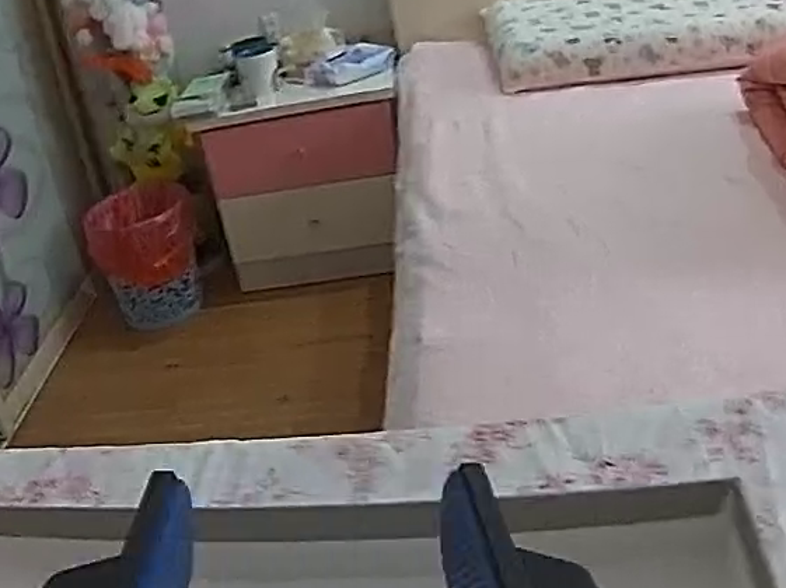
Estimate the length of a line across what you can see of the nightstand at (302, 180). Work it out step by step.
Real span: about 46.6 cm
Endpoints: (288, 85), (317, 281)
Span in pixels = sqrt((317 - 288)^2 + (281 - 85)^2) = 198 px
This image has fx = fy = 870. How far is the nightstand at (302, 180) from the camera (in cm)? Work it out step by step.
Distance = focal length * real span / span in pixels = 870 * 46.6 / 198 = 204.8 cm
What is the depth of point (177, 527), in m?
0.110
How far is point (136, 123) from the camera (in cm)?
207.3
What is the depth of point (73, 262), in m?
2.201
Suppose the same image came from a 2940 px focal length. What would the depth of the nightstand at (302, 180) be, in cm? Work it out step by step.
Distance = focal length * real span / span in pixels = 2940 * 46.6 / 198 = 691.9 cm
